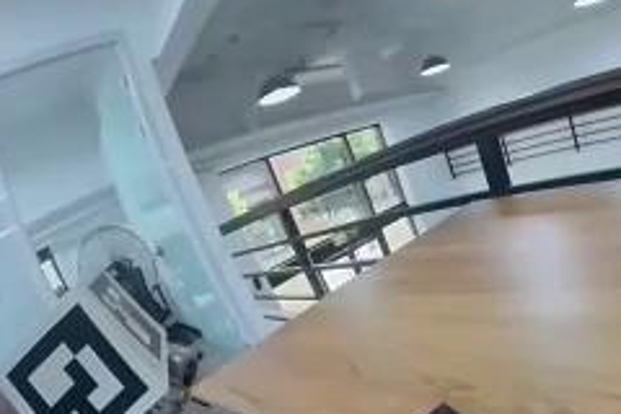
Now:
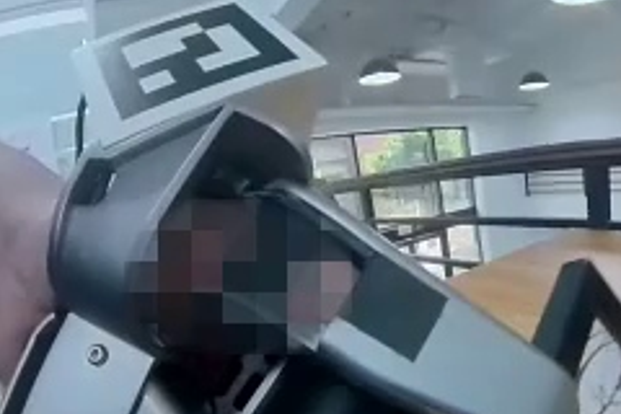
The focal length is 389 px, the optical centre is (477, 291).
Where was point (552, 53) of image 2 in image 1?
[446, 33]
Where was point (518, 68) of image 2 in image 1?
[416, 56]
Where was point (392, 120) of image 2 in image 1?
[302, 134]
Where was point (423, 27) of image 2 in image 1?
[312, 35]
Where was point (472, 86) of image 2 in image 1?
[374, 83]
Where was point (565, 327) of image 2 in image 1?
moved
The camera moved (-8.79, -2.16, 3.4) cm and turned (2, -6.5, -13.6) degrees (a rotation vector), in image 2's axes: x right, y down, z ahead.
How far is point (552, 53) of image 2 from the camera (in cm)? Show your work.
Match in image 1: (446, 33)
Lens distortion: too large to triangulate
Depth by eye ≈ 538.0 cm
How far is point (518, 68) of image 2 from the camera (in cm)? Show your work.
Match in image 1: (416, 56)
Lens distortion: too large to triangulate
Depth by eye ≈ 554.4 cm
